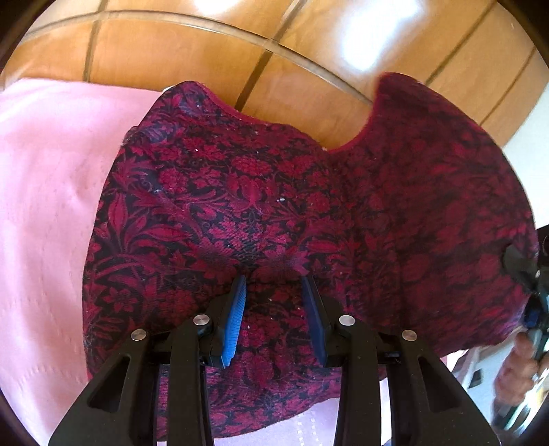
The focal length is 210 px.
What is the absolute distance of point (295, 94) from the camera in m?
0.402

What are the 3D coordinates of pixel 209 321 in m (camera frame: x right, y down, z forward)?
(-0.025, 0.036, 0.074)

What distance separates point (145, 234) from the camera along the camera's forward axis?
4.12 inches

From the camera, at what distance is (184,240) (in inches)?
4.60

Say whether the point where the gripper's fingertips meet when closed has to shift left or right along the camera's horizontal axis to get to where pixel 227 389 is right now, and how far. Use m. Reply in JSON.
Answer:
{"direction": "left", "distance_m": 0.023}

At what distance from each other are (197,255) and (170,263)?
0.017 metres

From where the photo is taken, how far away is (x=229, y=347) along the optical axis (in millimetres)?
70

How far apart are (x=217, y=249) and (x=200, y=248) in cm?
1.0

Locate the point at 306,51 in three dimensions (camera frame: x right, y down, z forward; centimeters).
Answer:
(6.7, -36.2, 31.7)

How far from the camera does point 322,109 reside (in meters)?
0.444

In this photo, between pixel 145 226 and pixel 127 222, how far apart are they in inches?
0.48

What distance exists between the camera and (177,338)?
64 millimetres

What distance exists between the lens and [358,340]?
0.209 feet

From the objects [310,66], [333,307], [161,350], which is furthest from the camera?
[310,66]

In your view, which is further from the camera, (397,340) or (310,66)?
(310,66)

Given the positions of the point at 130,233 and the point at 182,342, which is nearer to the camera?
the point at 182,342

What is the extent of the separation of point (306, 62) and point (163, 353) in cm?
49.6

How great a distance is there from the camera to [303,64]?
344 millimetres

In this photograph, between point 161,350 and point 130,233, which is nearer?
point 161,350

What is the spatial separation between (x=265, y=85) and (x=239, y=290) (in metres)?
0.436

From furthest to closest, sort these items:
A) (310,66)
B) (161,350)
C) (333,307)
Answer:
(310,66) → (333,307) → (161,350)

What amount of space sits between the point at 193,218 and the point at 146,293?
0.054 m

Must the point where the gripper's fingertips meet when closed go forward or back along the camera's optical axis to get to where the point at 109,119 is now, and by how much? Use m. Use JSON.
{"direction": "forward", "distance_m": 0.048}

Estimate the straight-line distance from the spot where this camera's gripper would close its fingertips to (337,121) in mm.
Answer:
492

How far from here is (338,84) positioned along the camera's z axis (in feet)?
1.273

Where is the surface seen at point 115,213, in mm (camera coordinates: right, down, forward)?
(-93, -9, 99)

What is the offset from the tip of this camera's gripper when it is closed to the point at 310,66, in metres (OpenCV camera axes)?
(0.078, -0.381, 0.217)
